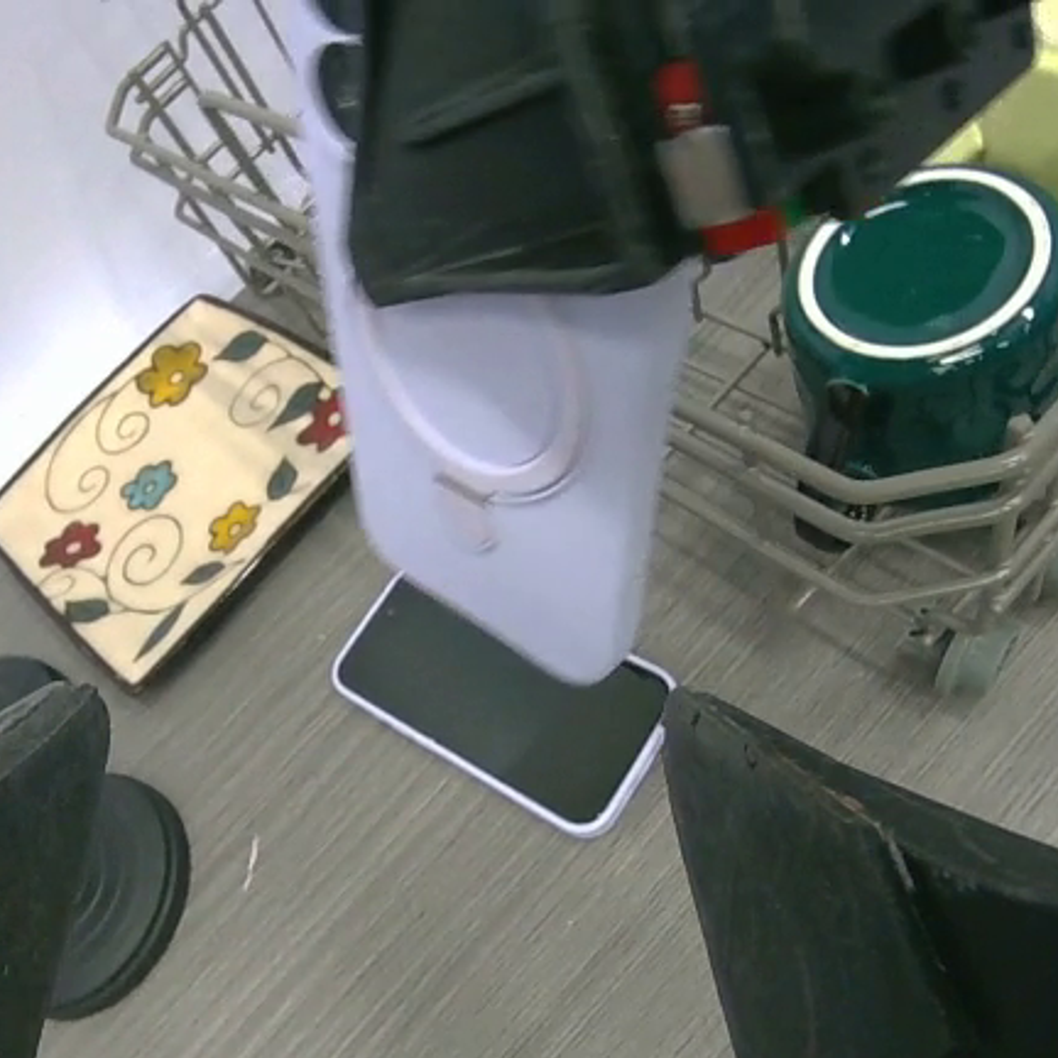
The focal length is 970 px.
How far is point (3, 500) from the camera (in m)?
0.603
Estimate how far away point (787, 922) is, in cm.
10.4
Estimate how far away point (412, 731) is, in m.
0.415
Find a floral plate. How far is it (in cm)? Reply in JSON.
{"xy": [199, 451], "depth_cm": 56.3}
